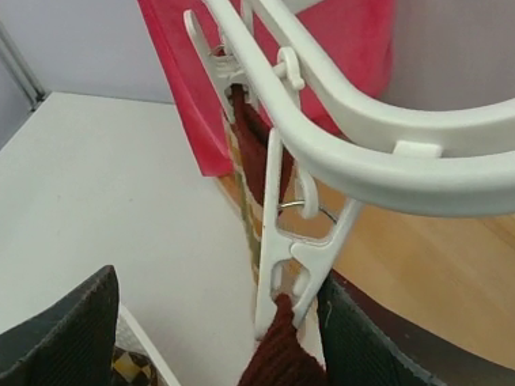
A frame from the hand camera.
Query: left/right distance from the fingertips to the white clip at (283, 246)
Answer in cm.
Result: For the white clip at (283, 246): 1.7 centimeters to the right.
